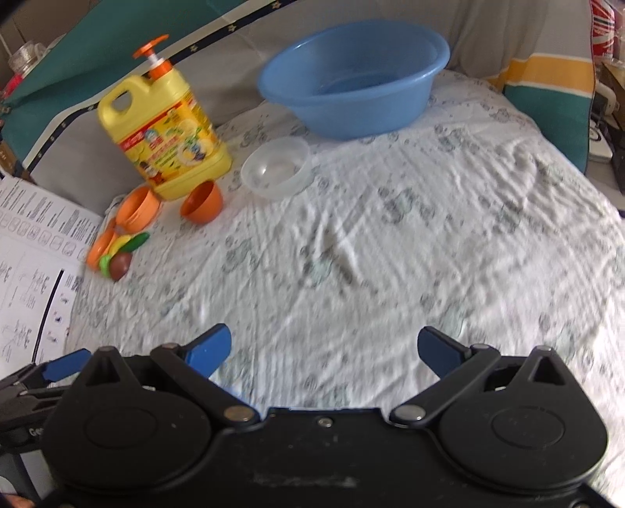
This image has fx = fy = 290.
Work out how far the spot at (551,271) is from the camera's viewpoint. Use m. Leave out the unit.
0.193
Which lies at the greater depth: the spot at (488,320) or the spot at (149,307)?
spot at (149,307)
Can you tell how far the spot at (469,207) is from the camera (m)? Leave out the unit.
0.257
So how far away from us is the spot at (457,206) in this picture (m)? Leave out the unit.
0.262
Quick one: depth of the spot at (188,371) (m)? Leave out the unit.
0.072
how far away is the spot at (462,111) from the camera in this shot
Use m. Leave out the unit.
0.339
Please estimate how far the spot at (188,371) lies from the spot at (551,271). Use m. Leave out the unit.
0.264
